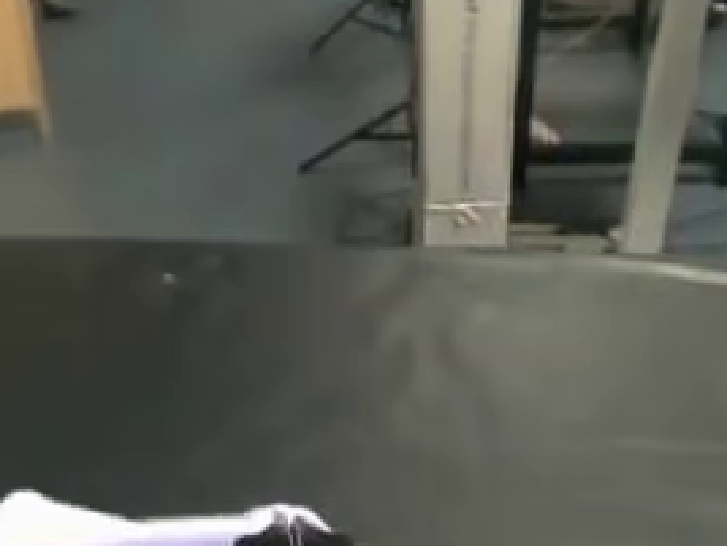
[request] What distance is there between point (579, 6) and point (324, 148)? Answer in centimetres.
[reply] approx. 133 centimeters
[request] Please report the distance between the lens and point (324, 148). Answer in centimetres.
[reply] approx. 260 centimeters
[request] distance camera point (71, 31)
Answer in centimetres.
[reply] approx. 359 centimeters
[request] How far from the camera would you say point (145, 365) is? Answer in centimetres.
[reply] approx. 40 centimeters
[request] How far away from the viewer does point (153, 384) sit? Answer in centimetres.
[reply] approx. 39 centimeters
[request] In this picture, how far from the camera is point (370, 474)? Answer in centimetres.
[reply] approx. 34 centimeters
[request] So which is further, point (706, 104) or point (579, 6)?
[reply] point (579, 6)
